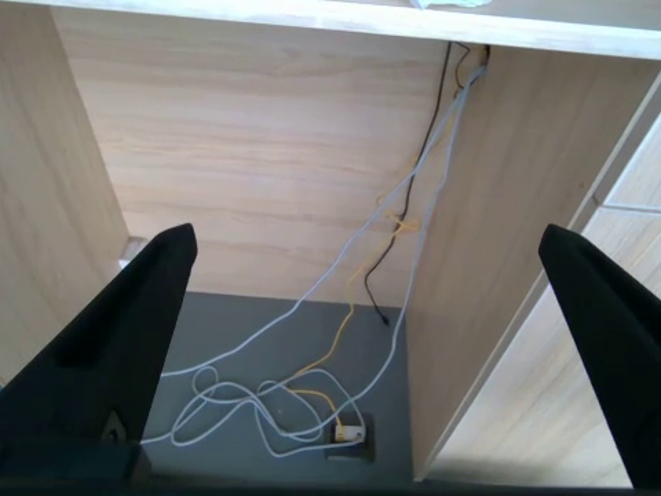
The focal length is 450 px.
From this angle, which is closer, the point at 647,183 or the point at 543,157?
the point at 647,183

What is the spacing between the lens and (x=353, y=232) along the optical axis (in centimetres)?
106.5

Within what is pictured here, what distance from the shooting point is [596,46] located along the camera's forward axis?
1.007 feet

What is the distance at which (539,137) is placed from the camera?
1.734 ft

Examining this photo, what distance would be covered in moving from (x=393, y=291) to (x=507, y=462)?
48.7cm

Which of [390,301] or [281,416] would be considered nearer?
[281,416]

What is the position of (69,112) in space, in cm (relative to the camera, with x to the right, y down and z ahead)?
(-47.2, -24.5, 85.4)

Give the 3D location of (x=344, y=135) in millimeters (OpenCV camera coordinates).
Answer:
(28, -213, 897)

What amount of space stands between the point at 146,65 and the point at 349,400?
80.0cm

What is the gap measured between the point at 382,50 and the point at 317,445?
2.624 ft

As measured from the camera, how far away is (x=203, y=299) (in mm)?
1224

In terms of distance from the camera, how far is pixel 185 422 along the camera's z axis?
1028 mm

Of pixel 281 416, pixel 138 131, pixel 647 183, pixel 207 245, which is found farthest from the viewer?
pixel 207 245

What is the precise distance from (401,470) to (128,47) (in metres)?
0.973

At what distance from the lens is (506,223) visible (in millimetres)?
599

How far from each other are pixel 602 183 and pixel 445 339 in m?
0.476

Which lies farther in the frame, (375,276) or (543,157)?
(375,276)

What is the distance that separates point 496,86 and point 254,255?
0.679 metres

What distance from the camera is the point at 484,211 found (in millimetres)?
679

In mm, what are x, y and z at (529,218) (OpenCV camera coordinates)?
(230, -33, 536)

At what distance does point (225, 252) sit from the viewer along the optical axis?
1.140 meters

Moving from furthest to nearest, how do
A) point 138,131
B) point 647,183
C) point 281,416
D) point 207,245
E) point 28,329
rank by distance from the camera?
1. point 207,245
2. point 281,416
3. point 138,131
4. point 28,329
5. point 647,183

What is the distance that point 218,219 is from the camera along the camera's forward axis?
106.8 centimetres
